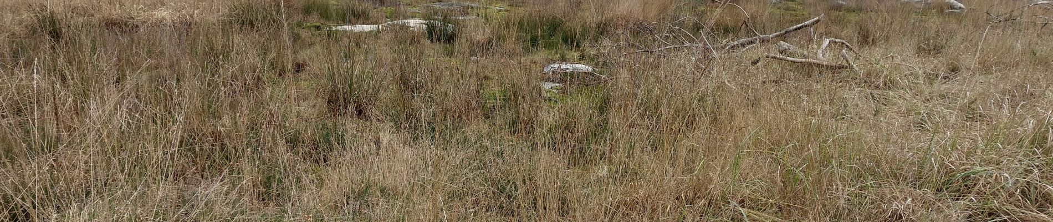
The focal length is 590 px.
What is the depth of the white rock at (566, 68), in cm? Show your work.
Endpoints: (543, 68), (595, 68)
Real size ≈ 31.2 cm
Apparent size = 595 - 543 = 52 px
Distance = focal length · real size / apparent size = 590 · 31.2 / 52 = 354.0 cm
